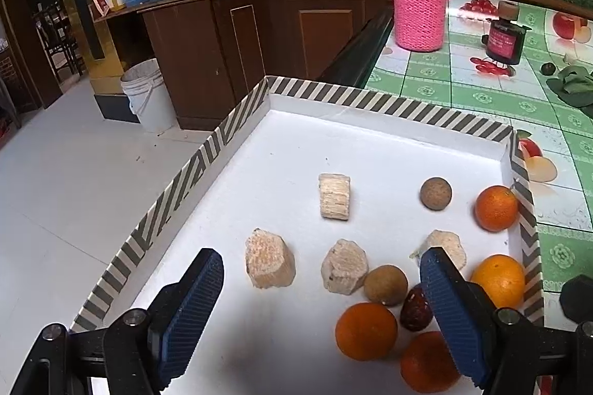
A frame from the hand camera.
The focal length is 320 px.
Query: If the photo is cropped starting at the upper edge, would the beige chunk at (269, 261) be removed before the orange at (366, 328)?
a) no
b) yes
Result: b) yes
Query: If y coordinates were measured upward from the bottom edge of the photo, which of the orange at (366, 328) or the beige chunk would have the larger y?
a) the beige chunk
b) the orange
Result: a) the beige chunk
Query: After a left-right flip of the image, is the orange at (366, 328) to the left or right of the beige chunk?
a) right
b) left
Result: b) left
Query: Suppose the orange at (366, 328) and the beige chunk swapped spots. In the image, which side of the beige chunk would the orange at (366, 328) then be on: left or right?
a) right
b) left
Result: b) left
